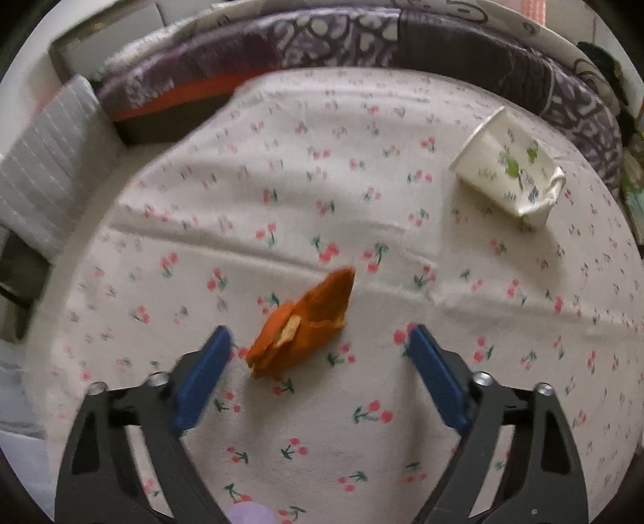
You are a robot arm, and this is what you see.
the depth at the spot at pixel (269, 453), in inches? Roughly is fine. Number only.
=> 4
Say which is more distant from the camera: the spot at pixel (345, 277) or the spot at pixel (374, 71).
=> spot at pixel (374, 71)
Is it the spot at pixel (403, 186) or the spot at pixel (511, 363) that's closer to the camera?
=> spot at pixel (511, 363)
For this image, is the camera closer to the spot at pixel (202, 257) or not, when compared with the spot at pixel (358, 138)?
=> Yes
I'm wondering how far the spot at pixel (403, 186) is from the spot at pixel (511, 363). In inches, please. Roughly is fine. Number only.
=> 5
